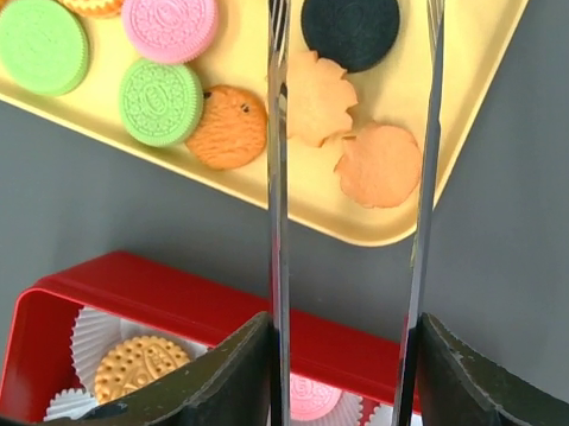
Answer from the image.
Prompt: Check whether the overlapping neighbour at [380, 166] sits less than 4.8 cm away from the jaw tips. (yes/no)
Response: No.

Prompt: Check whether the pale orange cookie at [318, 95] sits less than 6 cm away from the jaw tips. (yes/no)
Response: No.

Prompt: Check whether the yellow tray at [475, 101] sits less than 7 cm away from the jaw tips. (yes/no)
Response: No.

